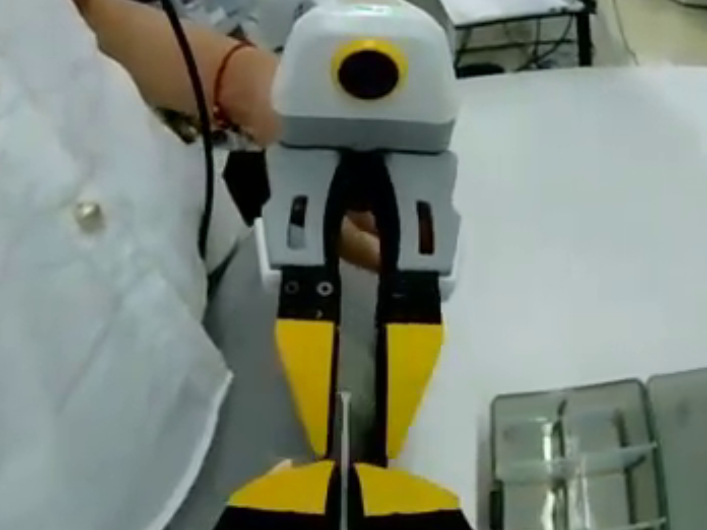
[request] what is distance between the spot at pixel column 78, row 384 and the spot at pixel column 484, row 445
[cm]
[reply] approximately 28.0 cm
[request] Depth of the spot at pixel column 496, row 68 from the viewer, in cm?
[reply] approximately 223.6 cm
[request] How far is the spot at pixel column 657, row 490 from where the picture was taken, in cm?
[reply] approximately 20.3 cm
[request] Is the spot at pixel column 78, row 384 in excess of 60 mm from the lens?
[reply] yes
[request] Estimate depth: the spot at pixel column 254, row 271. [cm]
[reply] approximately 30.6 cm
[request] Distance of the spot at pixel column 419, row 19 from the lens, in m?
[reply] approximately 0.141 m
